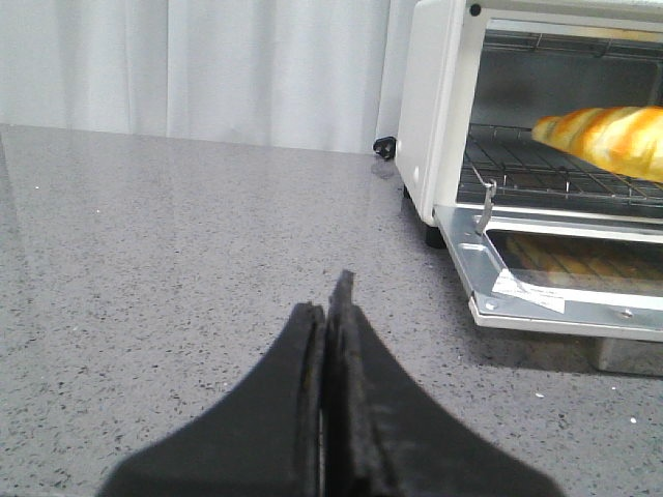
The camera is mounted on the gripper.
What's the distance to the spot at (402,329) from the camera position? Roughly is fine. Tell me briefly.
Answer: From where the picture was taken, the spot at (402,329) is about 31 cm away.
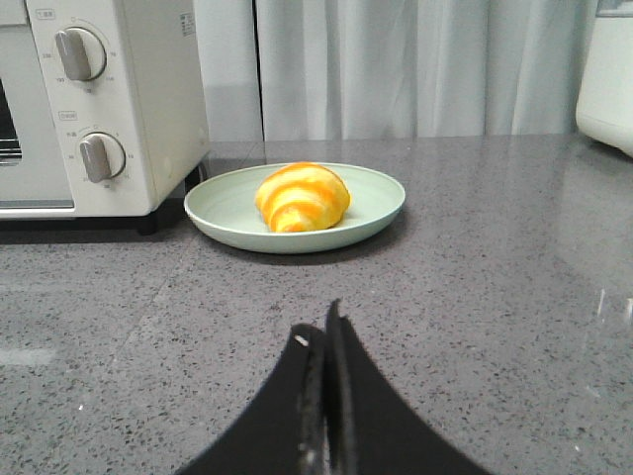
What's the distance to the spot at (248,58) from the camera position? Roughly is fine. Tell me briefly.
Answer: From where the picture was taken, the spot at (248,58) is about 71 cm away.
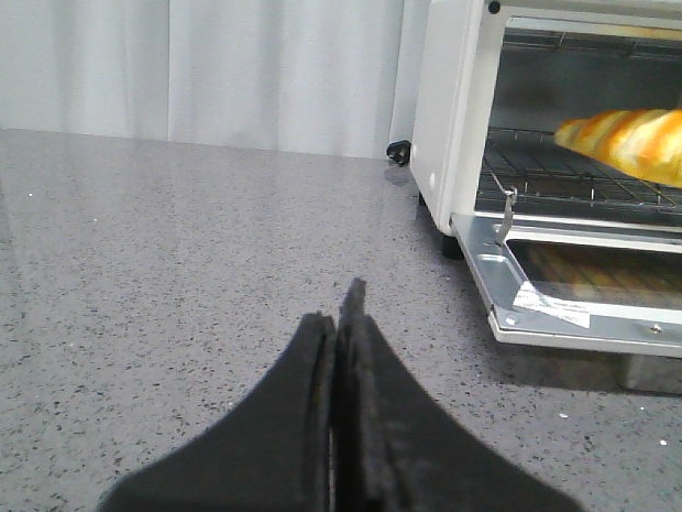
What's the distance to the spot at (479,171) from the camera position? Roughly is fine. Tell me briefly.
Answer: From where the picture was taken, the spot at (479,171) is about 40 cm away.
